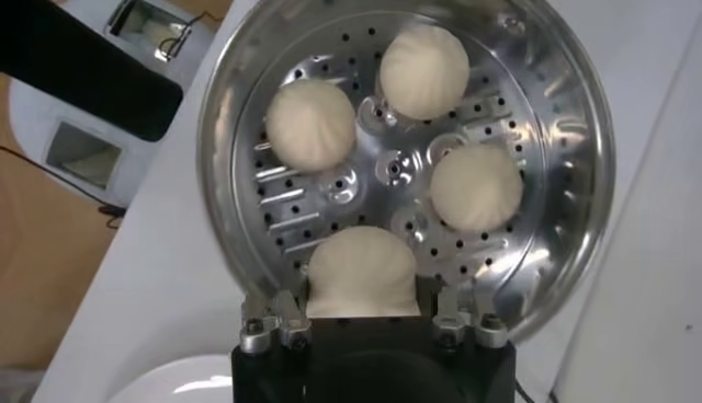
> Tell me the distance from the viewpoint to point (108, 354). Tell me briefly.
Roughly 0.427 metres.
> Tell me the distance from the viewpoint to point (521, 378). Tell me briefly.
Roughly 0.458 metres.
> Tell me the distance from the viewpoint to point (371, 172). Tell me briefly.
Roughly 0.288 metres.
